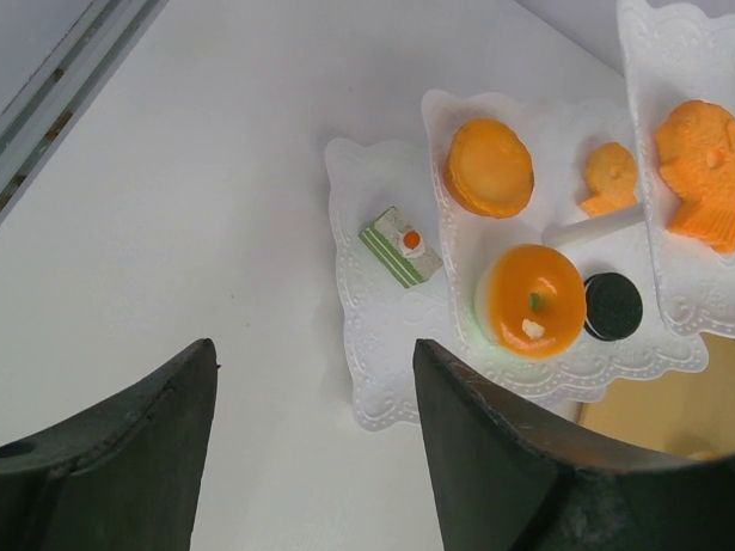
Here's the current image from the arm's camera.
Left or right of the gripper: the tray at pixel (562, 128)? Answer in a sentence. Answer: Measured against the claw, the tray at pixel (562, 128) lies right.
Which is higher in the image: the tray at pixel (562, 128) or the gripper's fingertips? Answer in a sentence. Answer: In the image, the tray at pixel (562, 128) appears higher than the gripper's fingertips.
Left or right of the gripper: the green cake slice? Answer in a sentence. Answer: Measured against the claw, the green cake slice lies right.
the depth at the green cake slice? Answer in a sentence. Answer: The estimated depth of the green cake slice from the camera is 0.428m.
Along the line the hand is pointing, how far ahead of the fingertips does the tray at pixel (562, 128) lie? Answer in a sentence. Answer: The gripper's remaining advance to be level with the tray at pixel (562, 128) is 0.232m.
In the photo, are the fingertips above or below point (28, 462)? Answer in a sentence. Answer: The fingertips appear above point (28, 462) in the photo.
